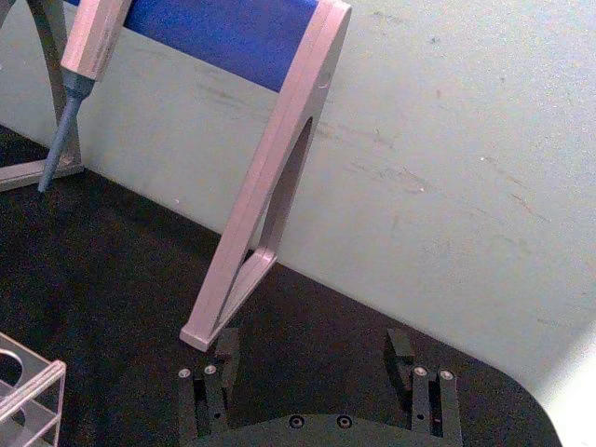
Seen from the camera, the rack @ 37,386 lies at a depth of 15.9 centimetres.
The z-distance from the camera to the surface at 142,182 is 48.0 centimetres.
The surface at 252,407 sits 27.4 centimetres from the camera.
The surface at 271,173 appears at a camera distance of 26.9 centimetres.
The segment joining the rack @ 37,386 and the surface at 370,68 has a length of 35.1 centimetres.
